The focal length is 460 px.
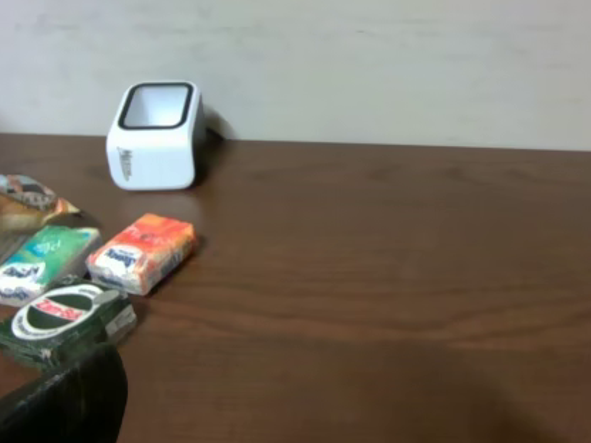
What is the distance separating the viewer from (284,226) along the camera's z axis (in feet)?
1.45

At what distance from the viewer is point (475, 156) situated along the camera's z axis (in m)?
0.55

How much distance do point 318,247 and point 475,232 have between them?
14.7 centimetres

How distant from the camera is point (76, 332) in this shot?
302 mm

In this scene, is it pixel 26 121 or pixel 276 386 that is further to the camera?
pixel 26 121

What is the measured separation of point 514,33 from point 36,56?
1.929 feet

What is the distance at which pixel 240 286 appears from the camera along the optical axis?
1.226 feet

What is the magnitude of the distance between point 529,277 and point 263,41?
39.9 centimetres

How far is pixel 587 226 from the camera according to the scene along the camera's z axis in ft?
1.35

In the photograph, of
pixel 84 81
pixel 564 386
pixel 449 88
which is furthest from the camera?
pixel 84 81

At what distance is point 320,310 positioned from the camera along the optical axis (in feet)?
1.13

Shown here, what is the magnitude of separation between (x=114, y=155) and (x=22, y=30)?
0.823 feet

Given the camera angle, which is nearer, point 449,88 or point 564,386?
point 564,386

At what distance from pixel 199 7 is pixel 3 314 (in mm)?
380

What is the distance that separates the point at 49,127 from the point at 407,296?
0.56 m

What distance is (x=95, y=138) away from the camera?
65.4cm

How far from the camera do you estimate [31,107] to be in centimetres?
65.8

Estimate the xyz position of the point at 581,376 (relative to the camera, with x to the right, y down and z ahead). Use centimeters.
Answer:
(18.2, 9.9, 27.3)

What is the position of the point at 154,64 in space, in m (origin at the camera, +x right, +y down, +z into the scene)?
(-0.174, -0.196, 0.594)

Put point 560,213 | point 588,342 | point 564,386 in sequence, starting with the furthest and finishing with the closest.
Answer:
point 560,213 → point 588,342 → point 564,386

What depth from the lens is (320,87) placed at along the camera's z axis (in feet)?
1.88

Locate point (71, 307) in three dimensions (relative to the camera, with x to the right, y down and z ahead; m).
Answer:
(-0.146, 0.057, 0.323)

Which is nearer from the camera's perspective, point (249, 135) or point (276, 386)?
point (276, 386)
